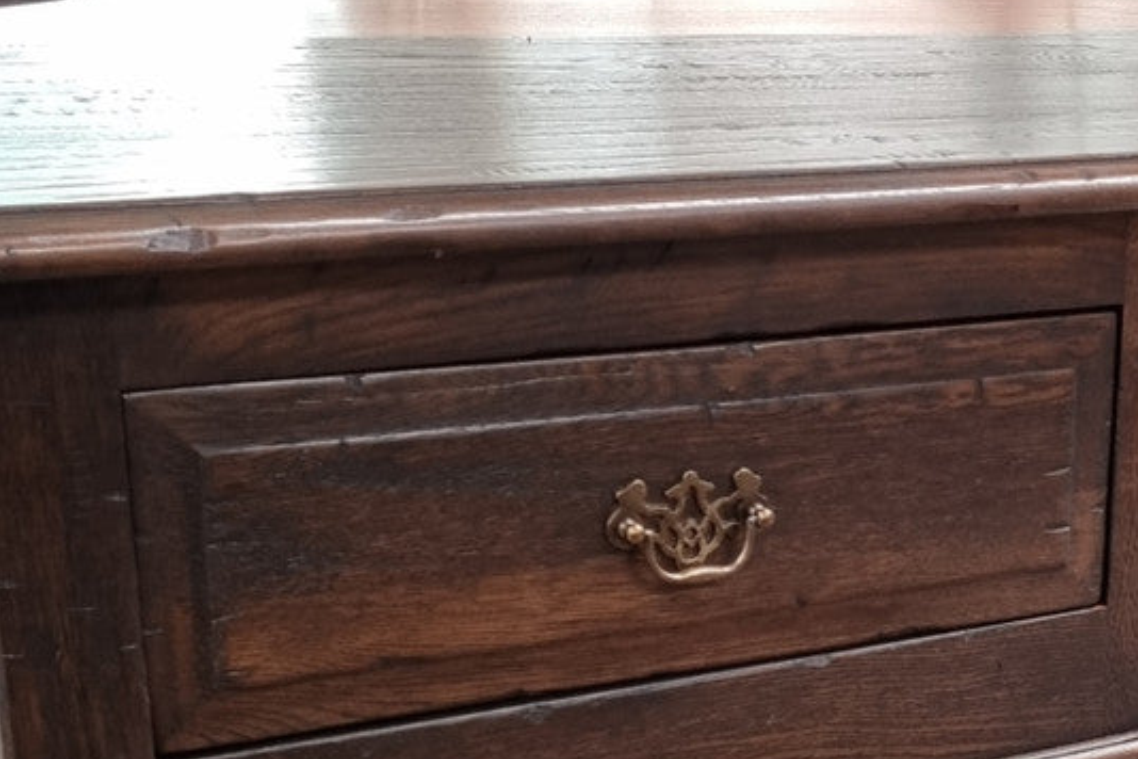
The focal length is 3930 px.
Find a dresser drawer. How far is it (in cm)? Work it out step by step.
Location: (538, 487)
Edges: (145, 576), (1102, 455)
Size in pixels = sqrt((1102 - 145)^2 + (576 - 455)^2) = 965 px
Actual size: about 51.8 cm
Distance = focal length * actual size / size in pixels = 3930 * 51.8 / 965 = 211.0 cm
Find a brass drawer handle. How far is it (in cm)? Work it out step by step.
Location: (691, 525)
Edges: (610, 534), (772, 517)
Size in pixels = sqrt((772 - 610)^2 + (534 - 517)^2) = 163 px
Actual size: about 9.0 cm
Distance = focal length * actual size / size in pixels = 3930 * 9.0 / 163 = 217.0 cm
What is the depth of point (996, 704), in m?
2.307
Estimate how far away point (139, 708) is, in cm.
200.6
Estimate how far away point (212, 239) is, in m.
1.938
